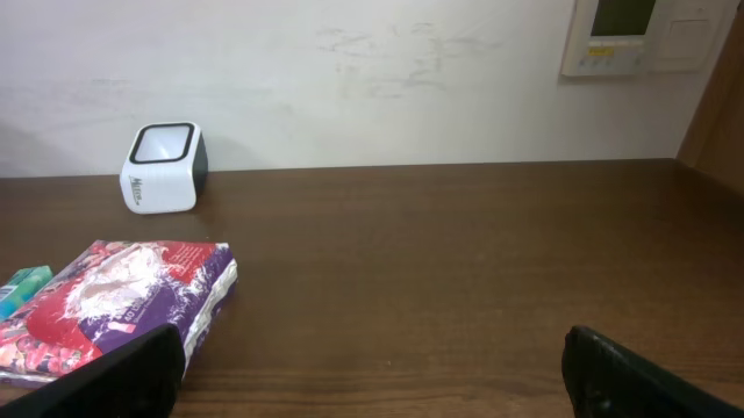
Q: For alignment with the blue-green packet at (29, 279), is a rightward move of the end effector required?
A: No.
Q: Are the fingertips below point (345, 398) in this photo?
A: No.
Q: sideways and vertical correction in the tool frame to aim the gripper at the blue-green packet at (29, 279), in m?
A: Left 0.276m, down 0.108m.
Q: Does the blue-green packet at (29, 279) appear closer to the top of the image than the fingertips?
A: Yes.
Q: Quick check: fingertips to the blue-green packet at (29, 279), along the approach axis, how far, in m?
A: About 0.178m.
